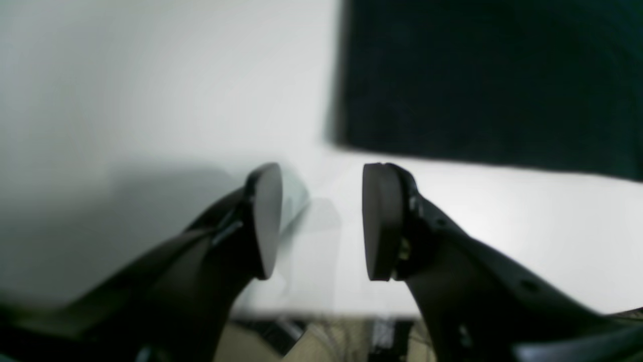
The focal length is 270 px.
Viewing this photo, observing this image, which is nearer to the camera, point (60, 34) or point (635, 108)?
point (60, 34)

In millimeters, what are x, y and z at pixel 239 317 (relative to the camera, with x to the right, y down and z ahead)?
(-42, 64, 131)

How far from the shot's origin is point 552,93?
176 millimetres

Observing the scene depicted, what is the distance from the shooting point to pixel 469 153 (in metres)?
0.162

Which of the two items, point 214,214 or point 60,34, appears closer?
point 214,214

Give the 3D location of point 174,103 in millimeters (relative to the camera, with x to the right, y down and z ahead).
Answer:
(-78, -41, 140)

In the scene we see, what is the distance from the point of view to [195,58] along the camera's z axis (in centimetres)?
14.5

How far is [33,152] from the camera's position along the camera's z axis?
127 mm

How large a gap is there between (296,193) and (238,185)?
0.030 meters

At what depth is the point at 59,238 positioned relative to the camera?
125 mm

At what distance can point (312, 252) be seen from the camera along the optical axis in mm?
140

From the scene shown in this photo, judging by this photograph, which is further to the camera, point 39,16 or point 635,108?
point 635,108

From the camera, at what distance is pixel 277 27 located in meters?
0.154

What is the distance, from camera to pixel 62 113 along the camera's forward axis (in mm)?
131

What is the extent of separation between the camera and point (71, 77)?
0.134 m

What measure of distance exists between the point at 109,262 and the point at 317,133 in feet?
0.385

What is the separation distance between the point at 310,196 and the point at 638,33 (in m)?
0.271

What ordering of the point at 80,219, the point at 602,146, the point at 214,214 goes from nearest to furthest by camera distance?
1. the point at 214,214
2. the point at 80,219
3. the point at 602,146

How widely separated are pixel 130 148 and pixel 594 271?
0.905 feet

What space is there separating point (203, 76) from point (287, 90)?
4.5 centimetres

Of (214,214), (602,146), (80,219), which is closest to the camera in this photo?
(214,214)

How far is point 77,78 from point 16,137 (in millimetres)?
39

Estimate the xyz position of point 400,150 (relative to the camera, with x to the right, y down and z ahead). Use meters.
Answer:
(0.041, -0.019, 0.154)
